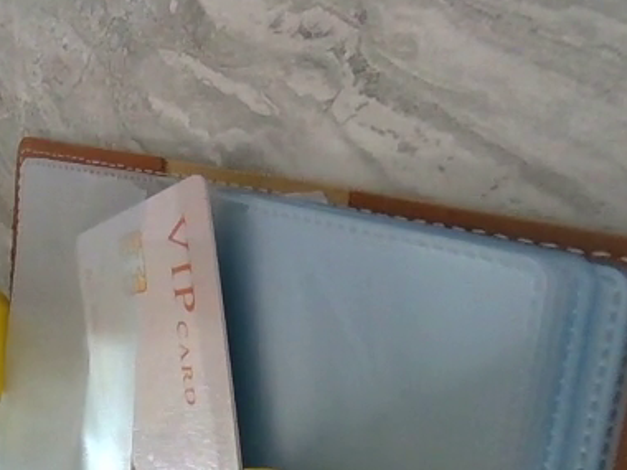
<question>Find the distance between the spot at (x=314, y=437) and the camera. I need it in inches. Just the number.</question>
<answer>3.9</answer>
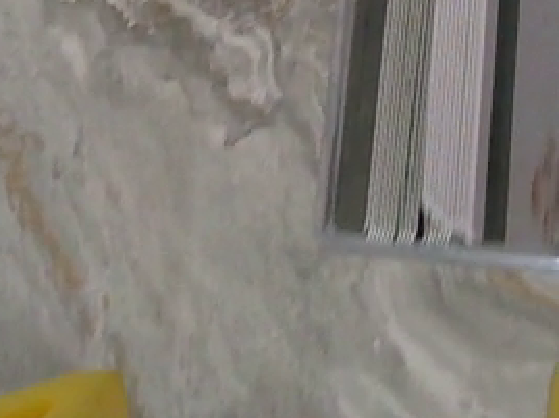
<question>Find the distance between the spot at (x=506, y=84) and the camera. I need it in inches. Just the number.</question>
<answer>6.2</answer>
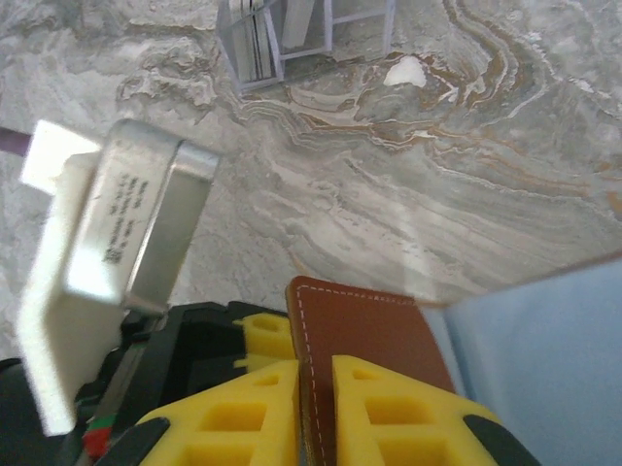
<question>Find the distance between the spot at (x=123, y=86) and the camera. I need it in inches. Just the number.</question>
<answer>11.5</answer>
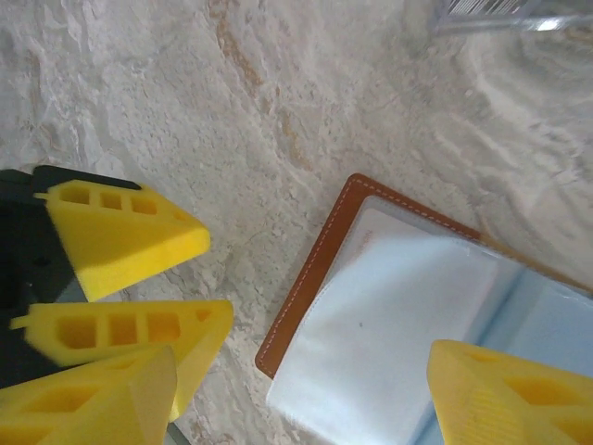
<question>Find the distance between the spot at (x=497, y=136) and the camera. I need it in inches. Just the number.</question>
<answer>5.4</answer>
